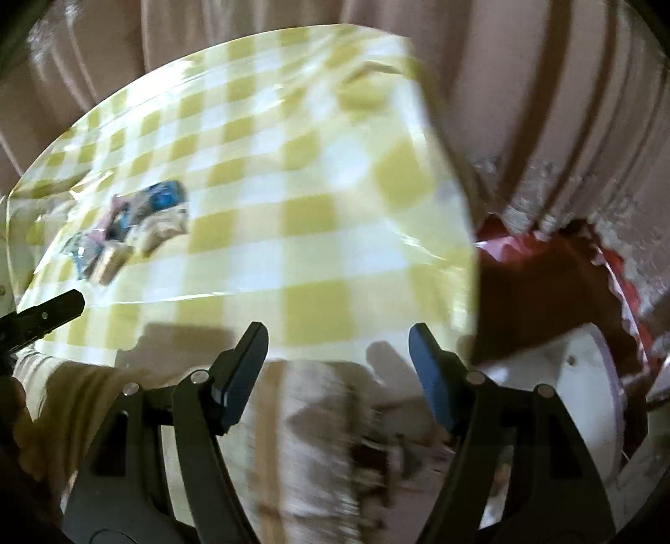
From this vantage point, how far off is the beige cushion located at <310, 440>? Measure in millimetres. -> 152 mm
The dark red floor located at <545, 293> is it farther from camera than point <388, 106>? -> yes
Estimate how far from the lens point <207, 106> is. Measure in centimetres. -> 36.7 cm
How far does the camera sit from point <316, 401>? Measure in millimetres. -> 167 mm
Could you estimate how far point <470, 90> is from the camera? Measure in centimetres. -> 42.0 cm
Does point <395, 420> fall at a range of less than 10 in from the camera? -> yes
